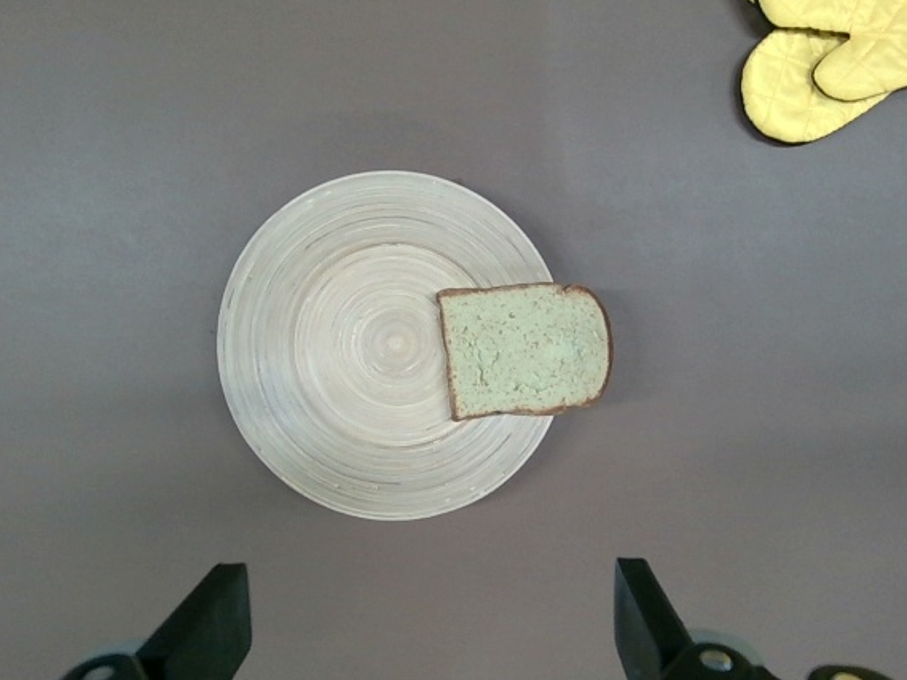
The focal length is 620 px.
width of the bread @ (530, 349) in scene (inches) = 5.5
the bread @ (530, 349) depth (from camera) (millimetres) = 516
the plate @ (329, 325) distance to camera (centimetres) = 55.8
